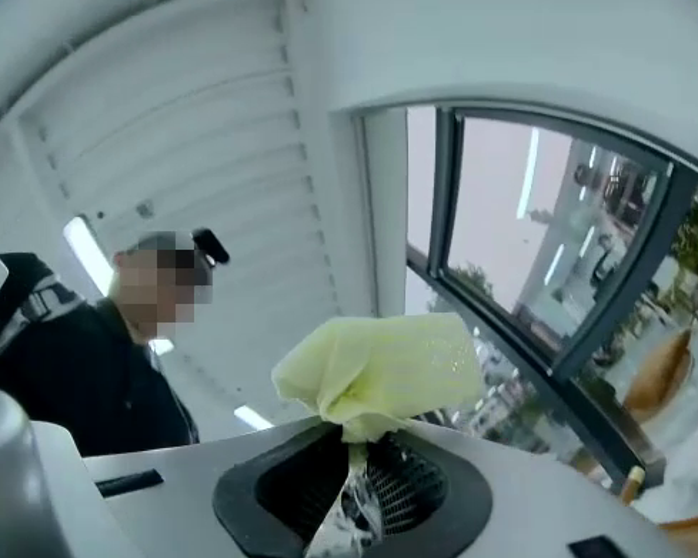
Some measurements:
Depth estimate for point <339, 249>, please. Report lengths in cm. 188 centimetres
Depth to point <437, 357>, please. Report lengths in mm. 94 millimetres
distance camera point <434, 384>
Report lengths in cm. 9 centimetres
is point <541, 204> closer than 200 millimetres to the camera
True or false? false
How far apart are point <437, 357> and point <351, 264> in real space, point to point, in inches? 71 inches
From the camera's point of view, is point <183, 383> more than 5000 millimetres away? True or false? false
